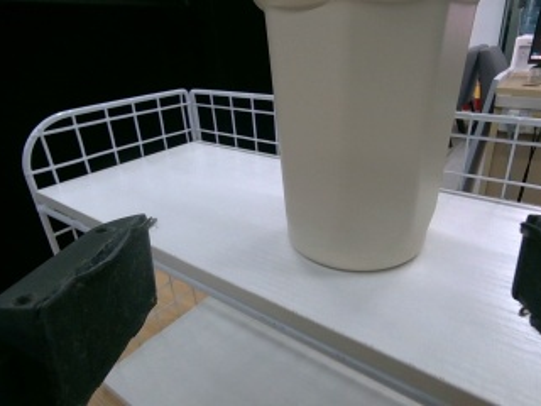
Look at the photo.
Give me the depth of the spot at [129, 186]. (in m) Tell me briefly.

The spot at [129, 186] sits 0.279 meters from the camera.

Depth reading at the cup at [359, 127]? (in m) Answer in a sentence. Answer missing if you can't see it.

The z-distance from the camera to the cup at [359, 127] is 0.130 meters.

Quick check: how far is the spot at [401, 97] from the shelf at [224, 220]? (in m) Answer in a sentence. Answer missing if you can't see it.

In the real scene, the spot at [401, 97] and the shelf at [224, 220] are separated by 0.126 meters, point to point.

